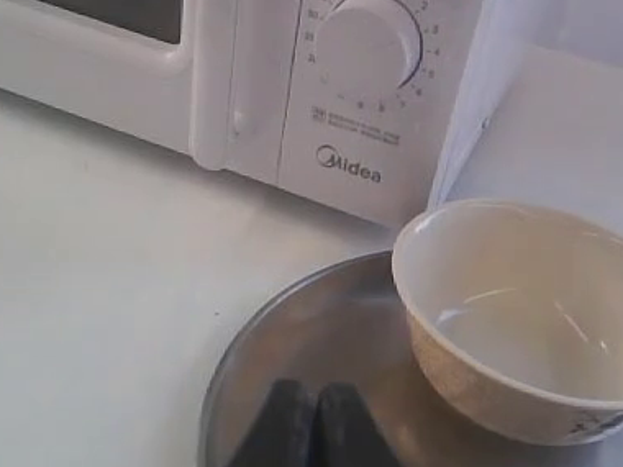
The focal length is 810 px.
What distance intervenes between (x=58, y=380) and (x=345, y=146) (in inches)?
7.08

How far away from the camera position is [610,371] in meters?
0.36

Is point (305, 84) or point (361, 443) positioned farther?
point (305, 84)

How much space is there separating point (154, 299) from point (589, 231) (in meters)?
0.21

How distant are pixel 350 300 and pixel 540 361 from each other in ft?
0.31

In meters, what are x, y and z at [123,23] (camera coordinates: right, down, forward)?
(-0.100, -0.112, 0.431)

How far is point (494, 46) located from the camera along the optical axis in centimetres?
42.5

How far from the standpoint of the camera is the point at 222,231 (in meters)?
0.44

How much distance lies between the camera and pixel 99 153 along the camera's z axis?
0.48 meters

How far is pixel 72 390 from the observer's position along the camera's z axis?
0.34 meters

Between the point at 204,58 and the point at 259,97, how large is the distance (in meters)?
0.04

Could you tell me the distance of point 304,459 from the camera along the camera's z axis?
0.09 m

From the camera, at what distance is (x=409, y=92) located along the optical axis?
0.38 meters

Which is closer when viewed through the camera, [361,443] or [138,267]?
[361,443]

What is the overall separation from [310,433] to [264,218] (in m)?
0.36

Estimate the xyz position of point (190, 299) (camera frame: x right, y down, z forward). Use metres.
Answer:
(-0.058, 0.032, 0.391)

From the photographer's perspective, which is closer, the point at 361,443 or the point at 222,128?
the point at 361,443

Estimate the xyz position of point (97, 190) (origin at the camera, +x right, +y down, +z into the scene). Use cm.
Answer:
(-12.0, -2.4, 45.3)

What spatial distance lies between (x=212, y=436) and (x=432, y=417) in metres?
0.10

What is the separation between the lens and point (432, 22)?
0.36 metres

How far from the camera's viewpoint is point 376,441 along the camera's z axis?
97mm
